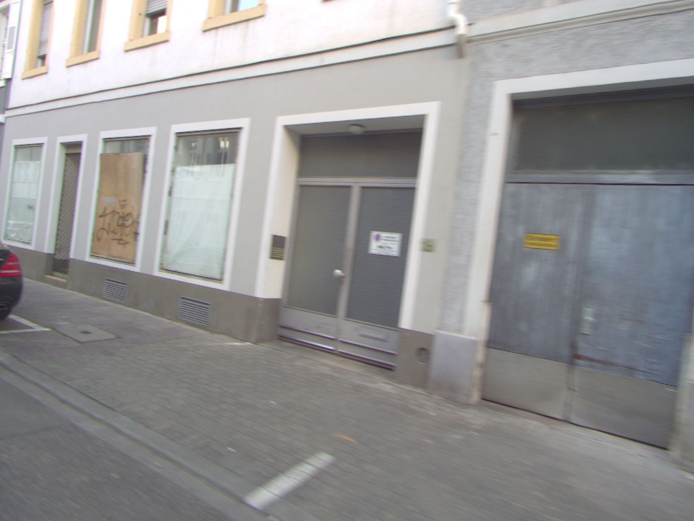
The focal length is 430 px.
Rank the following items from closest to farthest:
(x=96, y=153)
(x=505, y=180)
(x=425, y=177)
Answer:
(x=505, y=180), (x=425, y=177), (x=96, y=153)

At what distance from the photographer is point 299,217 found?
6.94 metres

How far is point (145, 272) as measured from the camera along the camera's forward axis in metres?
8.10

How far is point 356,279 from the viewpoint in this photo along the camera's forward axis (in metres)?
6.04

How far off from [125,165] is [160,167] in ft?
3.57

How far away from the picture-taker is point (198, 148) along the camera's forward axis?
823cm

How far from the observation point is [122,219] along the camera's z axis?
8.66m

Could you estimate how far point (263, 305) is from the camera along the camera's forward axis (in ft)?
21.2

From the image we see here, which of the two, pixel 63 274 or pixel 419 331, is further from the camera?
pixel 63 274

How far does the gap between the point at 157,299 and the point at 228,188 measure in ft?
8.13

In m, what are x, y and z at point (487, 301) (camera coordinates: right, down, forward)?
(1.61, 0.44, 4.83)

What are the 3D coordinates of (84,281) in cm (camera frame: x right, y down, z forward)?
(-558, 43, 923)

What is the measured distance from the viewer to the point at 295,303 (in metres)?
7.07

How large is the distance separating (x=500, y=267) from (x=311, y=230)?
10.3 feet

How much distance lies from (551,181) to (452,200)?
1059mm

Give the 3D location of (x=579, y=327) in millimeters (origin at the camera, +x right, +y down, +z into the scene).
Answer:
(2405, 662, 4361)

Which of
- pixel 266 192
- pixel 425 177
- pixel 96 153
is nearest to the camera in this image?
pixel 425 177

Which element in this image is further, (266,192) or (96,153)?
(96,153)

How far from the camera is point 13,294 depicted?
5671 mm

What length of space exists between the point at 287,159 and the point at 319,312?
90.6 inches

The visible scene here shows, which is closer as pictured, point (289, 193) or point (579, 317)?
point (579, 317)

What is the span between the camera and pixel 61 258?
10.5 meters

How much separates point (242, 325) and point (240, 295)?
452 millimetres
